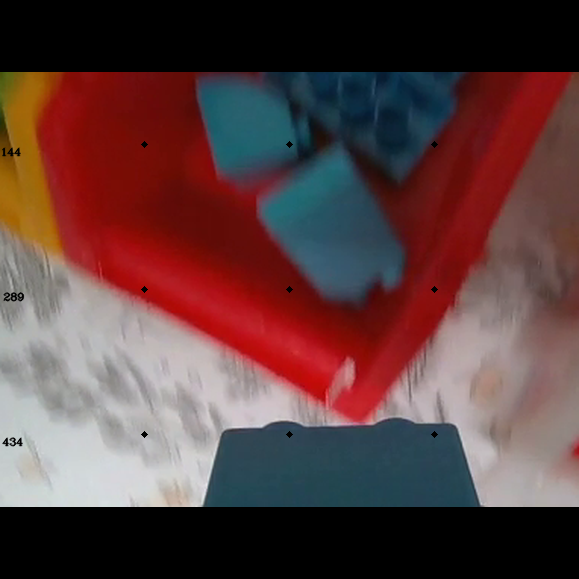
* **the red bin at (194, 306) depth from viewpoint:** 20.0 cm.
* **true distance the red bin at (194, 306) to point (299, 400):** 6.0 cm.
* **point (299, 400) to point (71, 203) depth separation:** 4.6 cm.
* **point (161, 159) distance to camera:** 20.5 cm.
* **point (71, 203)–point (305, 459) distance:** 13.9 cm.
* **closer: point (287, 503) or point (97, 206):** Point (287, 503).
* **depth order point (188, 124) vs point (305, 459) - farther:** Point (188, 124).
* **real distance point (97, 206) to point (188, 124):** 4.5 cm.
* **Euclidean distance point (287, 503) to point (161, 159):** 16.0 cm.
